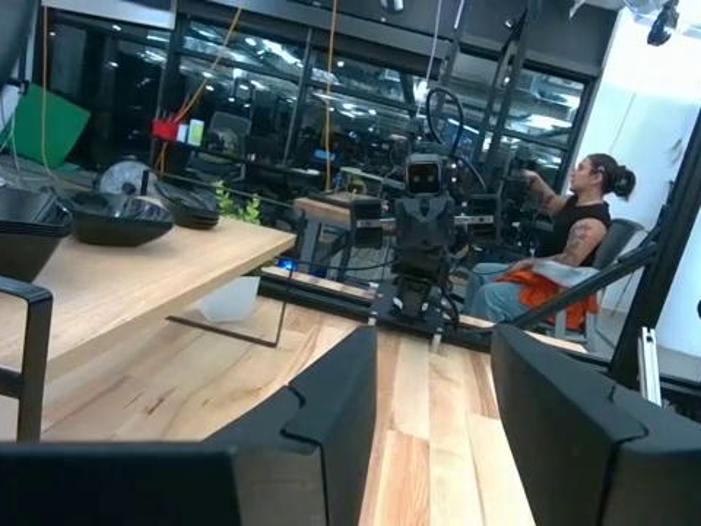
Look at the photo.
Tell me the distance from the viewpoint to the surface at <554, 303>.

~73.3 cm

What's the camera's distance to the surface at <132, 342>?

~55.4 cm

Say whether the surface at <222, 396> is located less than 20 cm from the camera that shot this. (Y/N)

N

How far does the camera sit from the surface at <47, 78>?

~446.7 cm

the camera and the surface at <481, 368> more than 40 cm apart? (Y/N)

Y

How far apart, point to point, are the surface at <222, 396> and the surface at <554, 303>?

~52.2 cm

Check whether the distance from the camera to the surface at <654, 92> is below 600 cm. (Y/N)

Y

